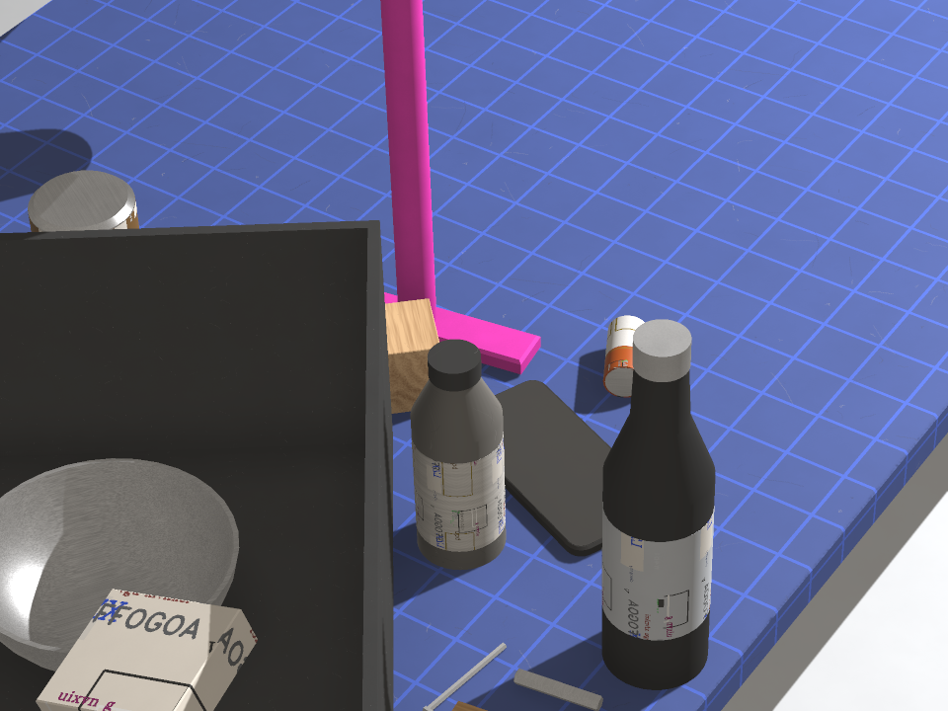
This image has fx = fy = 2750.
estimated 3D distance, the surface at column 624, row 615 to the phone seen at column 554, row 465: 0.6 ft
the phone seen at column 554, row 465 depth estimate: 5.4 ft
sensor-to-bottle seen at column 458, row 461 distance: 5.1 ft
